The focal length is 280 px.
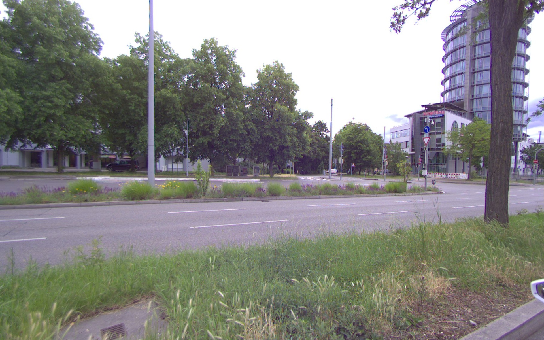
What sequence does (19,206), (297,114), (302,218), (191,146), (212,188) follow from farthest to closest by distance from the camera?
(297,114) → (191,146) → (212,188) → (19,206) → (302,218)

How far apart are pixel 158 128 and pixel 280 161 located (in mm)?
15415

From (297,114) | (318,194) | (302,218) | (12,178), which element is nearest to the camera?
(302,218)

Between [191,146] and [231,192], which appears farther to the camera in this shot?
[191,146]

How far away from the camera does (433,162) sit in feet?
238

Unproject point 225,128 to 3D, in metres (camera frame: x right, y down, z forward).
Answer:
(-5.53, -4.80, 32.13)

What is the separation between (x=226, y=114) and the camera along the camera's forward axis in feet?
105

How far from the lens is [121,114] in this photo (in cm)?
2883

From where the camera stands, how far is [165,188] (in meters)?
13.2

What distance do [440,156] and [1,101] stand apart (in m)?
81.3

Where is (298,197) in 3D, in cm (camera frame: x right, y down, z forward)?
(136, 139, 1574)

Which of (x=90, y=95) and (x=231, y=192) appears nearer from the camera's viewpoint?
(x=231, y=192)

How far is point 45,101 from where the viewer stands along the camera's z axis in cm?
2233

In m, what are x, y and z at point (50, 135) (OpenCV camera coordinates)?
(-18.52, -2.94, 23.05)

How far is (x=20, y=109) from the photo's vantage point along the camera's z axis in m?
22.0

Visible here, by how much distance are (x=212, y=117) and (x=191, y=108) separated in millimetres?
3905

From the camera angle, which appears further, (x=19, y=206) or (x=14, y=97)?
(x=14, y=97)

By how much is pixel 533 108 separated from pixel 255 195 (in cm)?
1380

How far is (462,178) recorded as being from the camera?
46130 millimetres

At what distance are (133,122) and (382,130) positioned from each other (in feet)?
151

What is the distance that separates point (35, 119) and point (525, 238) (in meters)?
29.9

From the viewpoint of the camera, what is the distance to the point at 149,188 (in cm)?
1311

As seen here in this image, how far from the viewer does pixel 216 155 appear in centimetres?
3517
